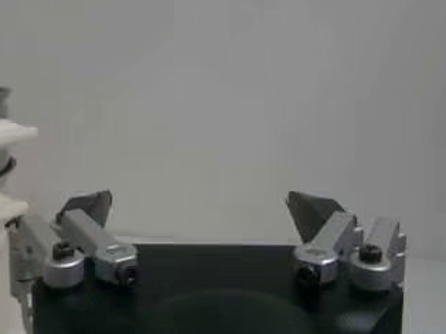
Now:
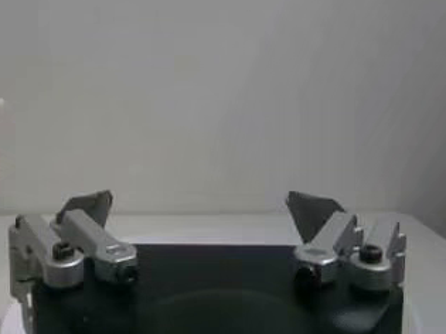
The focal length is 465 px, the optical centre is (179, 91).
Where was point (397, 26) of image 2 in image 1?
out of view
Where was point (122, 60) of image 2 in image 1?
[184, 73]
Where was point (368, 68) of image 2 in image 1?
out of view
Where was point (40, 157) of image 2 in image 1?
[99, 174]
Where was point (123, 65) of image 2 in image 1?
[185, 79]
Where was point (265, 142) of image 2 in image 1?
[345, 169]
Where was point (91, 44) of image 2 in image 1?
[151, 56]
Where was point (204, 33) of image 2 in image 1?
[275, 44]
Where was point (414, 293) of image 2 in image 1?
out of view
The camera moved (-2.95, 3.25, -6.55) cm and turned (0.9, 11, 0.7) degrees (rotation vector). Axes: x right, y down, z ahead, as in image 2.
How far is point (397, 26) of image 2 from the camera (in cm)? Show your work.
Same point in image 1: out of view, so can't triangulate
Depth ≈ 65.2 cm
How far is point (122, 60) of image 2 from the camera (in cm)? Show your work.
Same point in image 1: (184, 73)
Lens distortion: small
Without the rotation = (184, 73) rotated by (-0.9, -11, -0.7) degrees = (94, 81)
Disparity in x = 94 - 122 = -28 px
Pixels from centre = 94 - 179 = -85 px
Depth = (focal length × move right - pixels from centre × move ahead) / disparity = (465 × (-2.95) - (-85) × (-6.55)) / (-28) = (-1371.75 - 556.75) / (-28) = -1928.5 / (-28) = 68.9 cm
